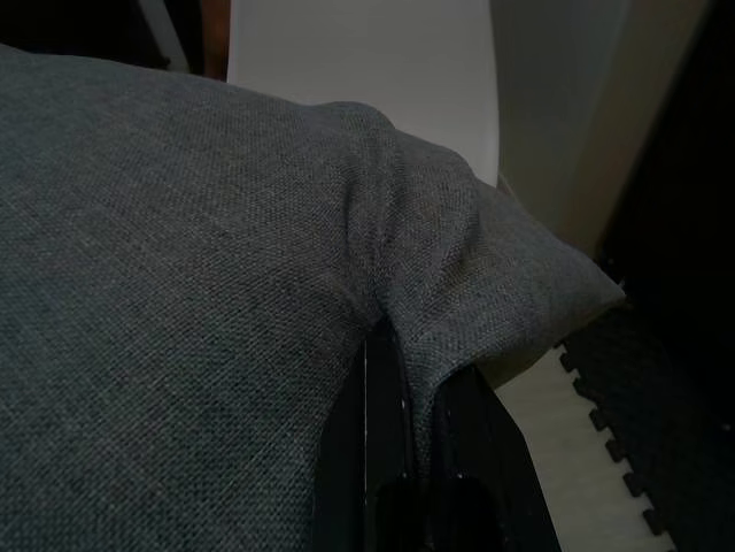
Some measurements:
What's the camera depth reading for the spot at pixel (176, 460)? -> 72 millimetres
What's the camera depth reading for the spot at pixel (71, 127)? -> 119 millimetres
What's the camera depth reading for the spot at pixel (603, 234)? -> 914 millimetres
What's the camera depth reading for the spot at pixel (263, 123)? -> 131 millimetres
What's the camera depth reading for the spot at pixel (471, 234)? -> 115 millimetres
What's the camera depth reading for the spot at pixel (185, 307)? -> 84 millimetres
